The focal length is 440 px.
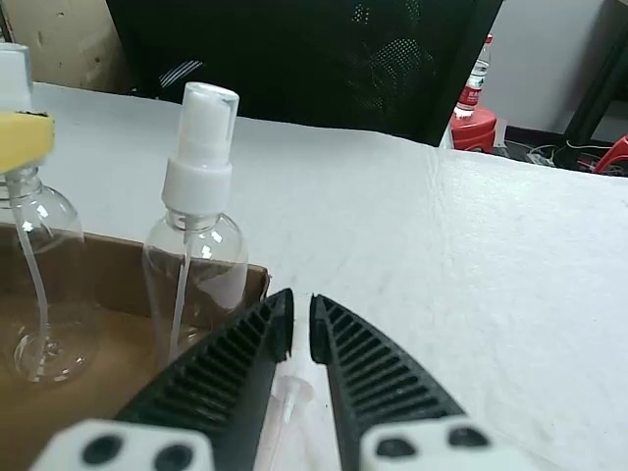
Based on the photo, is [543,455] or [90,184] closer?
[543,455]

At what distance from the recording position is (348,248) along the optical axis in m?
0.315

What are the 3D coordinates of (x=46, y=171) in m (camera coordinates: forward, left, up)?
(0.331, 0.205, 0.048)

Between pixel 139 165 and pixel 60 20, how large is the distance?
0.555 meters

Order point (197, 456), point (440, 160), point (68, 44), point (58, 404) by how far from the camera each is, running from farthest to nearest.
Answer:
1. point (68, 44)
2. point (440, 160)
3. point (58, 404)
4. point (197, 456)

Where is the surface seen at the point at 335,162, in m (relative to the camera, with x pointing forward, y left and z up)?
(0.402, -0.012, 0.067)

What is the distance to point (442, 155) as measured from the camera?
0.443 m

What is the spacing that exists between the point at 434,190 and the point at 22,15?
26.66 inches

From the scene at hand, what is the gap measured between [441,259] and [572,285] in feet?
0.319

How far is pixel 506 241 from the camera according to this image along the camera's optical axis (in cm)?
35.0

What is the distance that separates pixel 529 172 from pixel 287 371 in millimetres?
334

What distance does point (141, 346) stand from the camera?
230 mm

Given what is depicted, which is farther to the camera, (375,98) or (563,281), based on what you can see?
(375,98)

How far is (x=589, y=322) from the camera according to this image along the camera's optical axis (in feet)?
0.974

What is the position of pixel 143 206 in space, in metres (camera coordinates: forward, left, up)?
(0.317, 0.127, 0.021)

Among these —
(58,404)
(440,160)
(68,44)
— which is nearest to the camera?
(58,404)

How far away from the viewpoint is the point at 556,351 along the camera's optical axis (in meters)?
0.274

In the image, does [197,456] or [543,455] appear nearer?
[197,456]

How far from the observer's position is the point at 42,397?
8.18 inches

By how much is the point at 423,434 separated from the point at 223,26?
493 millimetres

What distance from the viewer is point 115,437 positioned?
7.0 cm

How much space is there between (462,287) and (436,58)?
1.041 feet

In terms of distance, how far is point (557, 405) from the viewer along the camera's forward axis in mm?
245
